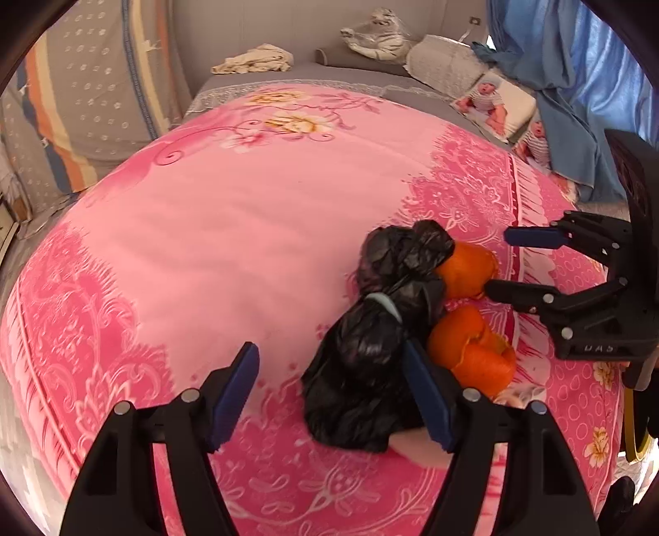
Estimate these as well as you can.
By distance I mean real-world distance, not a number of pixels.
- Distance, point <280, 464> to point <390, 365>? Use a full sentence.
- The distance of point <280, 464> from point <390, 365> is about 0.074m.
- Work out whether point <280, 464> or point <192, 241> is the more distant one. Use a full sentence.
- Depth comparison of point <280, 464> and point <192, 241>: the farther is point <192, 241>.
- Give me the range from the camera to point <284, 353>. Use a full sentence.
- The estimated depth of point <284, 353> from the camera is 0.132m.
- Depth of point <407, 314> from the viewer? Use a full sentence.
- The range from the camera to point <407, 314> is 0.115m.
